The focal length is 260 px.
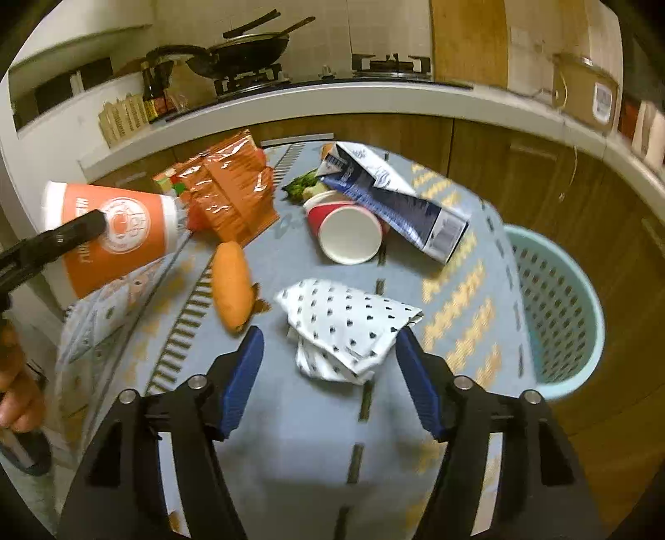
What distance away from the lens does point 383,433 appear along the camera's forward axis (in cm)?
12.4

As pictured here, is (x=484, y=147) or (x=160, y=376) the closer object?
(x=160, y=376)

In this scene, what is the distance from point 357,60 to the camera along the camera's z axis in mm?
529

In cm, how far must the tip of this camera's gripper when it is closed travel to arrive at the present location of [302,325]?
2.2

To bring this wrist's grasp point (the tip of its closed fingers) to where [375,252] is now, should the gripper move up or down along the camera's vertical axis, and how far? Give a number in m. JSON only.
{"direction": "up", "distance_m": 0.051}

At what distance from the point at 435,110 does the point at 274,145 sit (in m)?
0.308

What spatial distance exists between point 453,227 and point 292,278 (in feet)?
0.439

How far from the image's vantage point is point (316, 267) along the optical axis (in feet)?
0.720

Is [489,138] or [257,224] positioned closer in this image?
[257,224]

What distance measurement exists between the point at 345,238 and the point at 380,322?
0.094 metres

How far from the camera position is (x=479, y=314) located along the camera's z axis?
168 mm

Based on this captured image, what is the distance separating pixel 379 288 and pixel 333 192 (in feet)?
0.347

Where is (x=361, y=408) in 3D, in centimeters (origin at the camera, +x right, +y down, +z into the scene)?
(1.8, 8.2, 13.6)

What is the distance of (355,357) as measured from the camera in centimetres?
12.1

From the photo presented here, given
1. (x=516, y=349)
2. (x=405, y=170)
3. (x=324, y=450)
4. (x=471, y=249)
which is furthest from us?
(x=405, y=170)

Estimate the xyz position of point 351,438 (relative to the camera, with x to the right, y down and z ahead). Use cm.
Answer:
(1.1, 9.7, 12.4)

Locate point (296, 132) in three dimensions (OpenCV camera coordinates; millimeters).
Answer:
(-66, -258, 427)

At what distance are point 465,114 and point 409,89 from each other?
11.4 cm

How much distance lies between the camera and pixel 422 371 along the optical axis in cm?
8.4

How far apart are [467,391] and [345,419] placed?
0.293 feet

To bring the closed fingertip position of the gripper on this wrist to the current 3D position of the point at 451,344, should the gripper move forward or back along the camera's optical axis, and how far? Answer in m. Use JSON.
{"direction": "forward", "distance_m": 0.027}

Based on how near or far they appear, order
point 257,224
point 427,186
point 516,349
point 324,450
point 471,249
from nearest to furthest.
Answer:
point 324,450 < point 516,349 < point 471,249 < point 257,224 < point 427,186

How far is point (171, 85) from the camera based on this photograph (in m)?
0.624

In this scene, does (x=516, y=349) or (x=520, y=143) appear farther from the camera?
(x=520, y=143)

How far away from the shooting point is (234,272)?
187mm

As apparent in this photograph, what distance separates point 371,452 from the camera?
11.7 centimetres

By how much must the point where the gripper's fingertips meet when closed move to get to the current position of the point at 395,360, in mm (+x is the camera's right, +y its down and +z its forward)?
(40, 22, 26)
